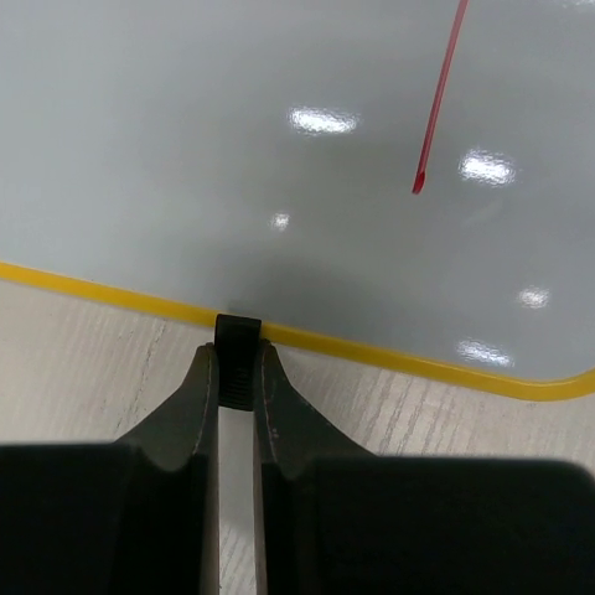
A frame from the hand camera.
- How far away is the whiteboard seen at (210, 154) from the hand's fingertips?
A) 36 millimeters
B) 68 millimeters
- B
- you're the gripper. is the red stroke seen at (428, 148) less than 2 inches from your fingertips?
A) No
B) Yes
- A
